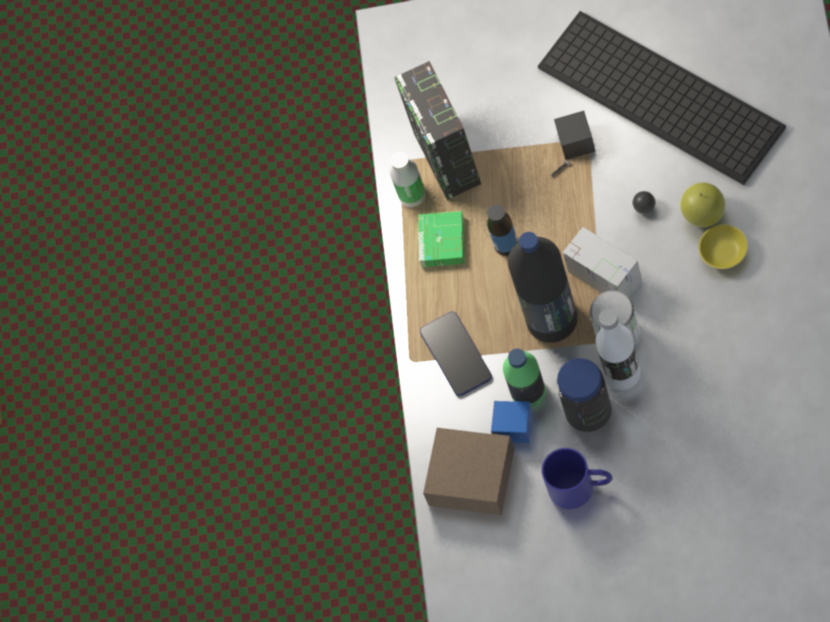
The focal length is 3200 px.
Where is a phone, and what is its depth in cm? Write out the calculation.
Position in the image: (455, 354)
Edge pixels: (437, 364), (473, 343)
Apparent size = √((473 - 437)² + (364 - 343)²) = 42 px
True size ≈ 7.0 cm
Distance = focal length × true size / apparent size = 3200 × 7.0 / 42 = 533.3 cm
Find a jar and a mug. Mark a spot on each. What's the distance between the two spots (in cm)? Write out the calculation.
Jar: pixel (583, 394), depth ≈ 519.0 cm
Mug: pixel (571, 478), depth ≈ 528.2 cm
Offset in the image plane ≈ 14.1 cm
Depth offset = 528.2 - 519.0 = 9.2 cm
Total distance = √(offset in the image plane² + depth offset²) = √(14.1² + 9.2²) = 16.8 cm
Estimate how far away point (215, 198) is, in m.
6.47
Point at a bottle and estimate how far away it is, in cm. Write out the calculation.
Position in the image: (524, 377)
Edge pixels: (506, 383), (540, 372)
Apparent size = √((540 - 506)² + (383 - 372)²) = 36 px
True size ≈ 5.9 cm
Distance = focal length × true size / apparent size = 3200 × 5.9 / 36 = 524.4 cm
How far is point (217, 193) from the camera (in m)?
6.47
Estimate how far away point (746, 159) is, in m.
5.46
